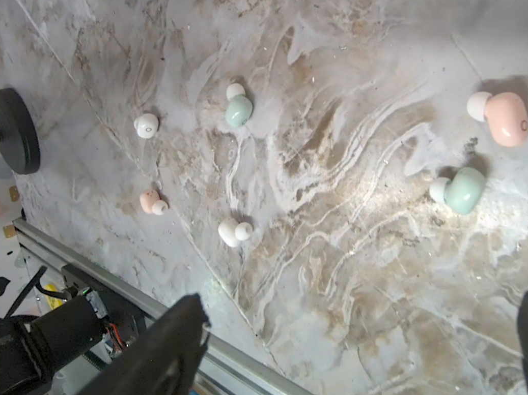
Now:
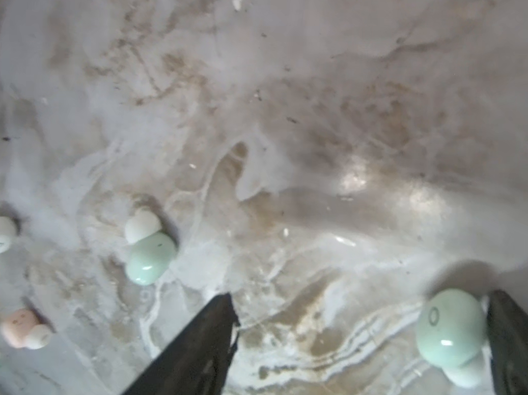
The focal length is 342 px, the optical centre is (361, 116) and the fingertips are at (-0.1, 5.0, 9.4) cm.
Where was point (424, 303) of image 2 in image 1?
[385, 107]
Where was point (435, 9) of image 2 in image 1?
out of view
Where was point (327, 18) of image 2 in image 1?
out of view
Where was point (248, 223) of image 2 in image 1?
[293, 79]
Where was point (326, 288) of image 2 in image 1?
[334, 113]
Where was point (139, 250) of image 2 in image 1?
[234, 101]
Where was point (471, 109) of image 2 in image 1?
out of view
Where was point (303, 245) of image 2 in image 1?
[322, 86]
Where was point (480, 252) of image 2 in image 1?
[409, 63]
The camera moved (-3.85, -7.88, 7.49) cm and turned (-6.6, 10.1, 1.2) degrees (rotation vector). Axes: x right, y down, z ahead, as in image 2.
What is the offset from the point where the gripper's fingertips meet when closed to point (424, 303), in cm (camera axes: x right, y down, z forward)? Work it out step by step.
Same point in image 1: (385, 107)
Lens distortion: small
With the camera's turn undone = (385, 107) rotated by (6.6, -10.1, -1.2) degrees = (324, 67)
Parallax in y = 67 − 303 = -236 px
Pixels from centre = 67 − 116 = -49 px
Depth = (focal length × move down − pixels from centre × move ahead) / parallax = (342 × (-7.88) − (-49) × 7.49) / (-236) = (-2694.96 − (-367.01)) / (-236) = -2327.95 / (-236) = 9.9 cm
Right of the camera ≈ 1.8 cm
Down from the camera ≈ 5.0 cm
Offset = (right, down, depth) − fingertips = (1.8, 5.0, 9.9) − (-0.1, 5.0, 9.4) = (1.9, 0.0, 0.5) cm
Between the fingers? yes
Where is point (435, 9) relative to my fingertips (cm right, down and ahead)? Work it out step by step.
Same point in image 1: out of view, so can't triangulate
Depth by eye ≈ 7.7 cm
Right of the camera = (x − centre x) × depth / focal length = (435 − 361) × 7.7 / 342 = 1.7 cm
Down from the camera = (y − centre y) × depth / focal length = (9 − 116) × 7.7 / 342 = -2.4 cm
Offset = (right, down, depth) − fingertips = (1.7, -2.4, 7.7) − (-0.1, 5.0, 9.4) = (1.8, -7.4, -1.7) cm
Between the fingers? no
